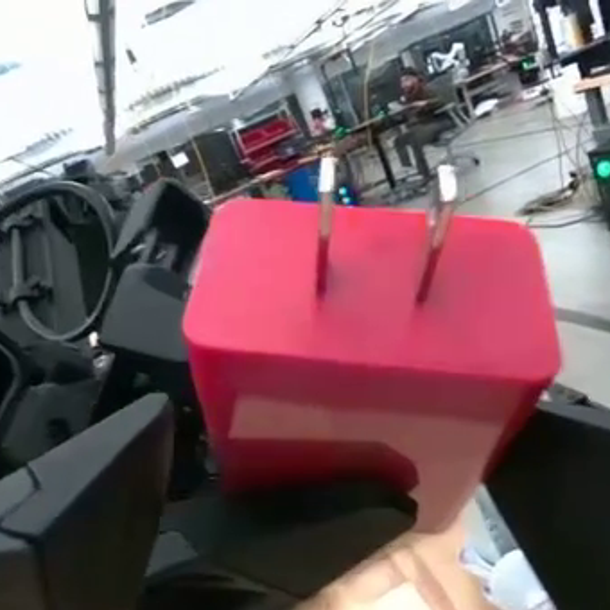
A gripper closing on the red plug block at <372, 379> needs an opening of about 46 millimetres.
